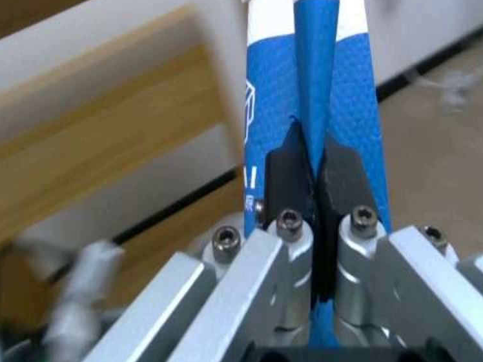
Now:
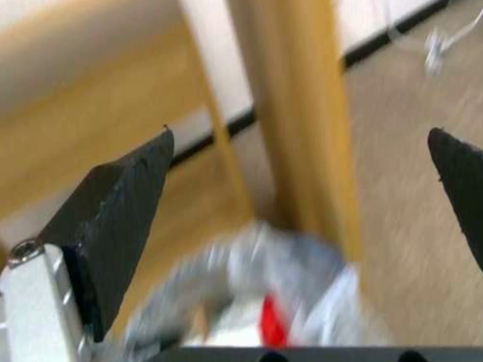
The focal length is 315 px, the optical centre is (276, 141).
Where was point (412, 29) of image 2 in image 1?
[431, 71]
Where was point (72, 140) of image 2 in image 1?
[114, 141]
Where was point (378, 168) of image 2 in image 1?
[400, 201]
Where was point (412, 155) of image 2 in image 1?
[435, 188]
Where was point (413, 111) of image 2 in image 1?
[435, 147]
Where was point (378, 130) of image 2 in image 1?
[400, 165]
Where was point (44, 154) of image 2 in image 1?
[90, 152]
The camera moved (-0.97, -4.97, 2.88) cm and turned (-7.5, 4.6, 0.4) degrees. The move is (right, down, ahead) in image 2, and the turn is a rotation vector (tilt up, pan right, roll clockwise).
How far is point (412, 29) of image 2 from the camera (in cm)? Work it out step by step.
Match in image 1: (431, 71)
Lens distortion: small, but non-square pixels can throw off triangulation
Depth by eye ≈ 114.1 cm
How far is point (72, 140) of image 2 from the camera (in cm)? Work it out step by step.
Match in image 1: (114, 141)
Lens distortion: small
Without the rotation = (114, 141) rotated by (7.5, -4.6, -0.4) degrees = (79, 100)
Parallax in y = 100 − 140 = -40 px
Pixels from centre = 100 − 141 = -41 px
Depth = (focal length × move down − pixels from centre × move ahead) / parallax = (315 × (-4.97) − (-41) × 2.88) / (-40) = (-1565.55 − (-118.08)) / (-40) = -1447.47 / (-40) = 36.2 cm
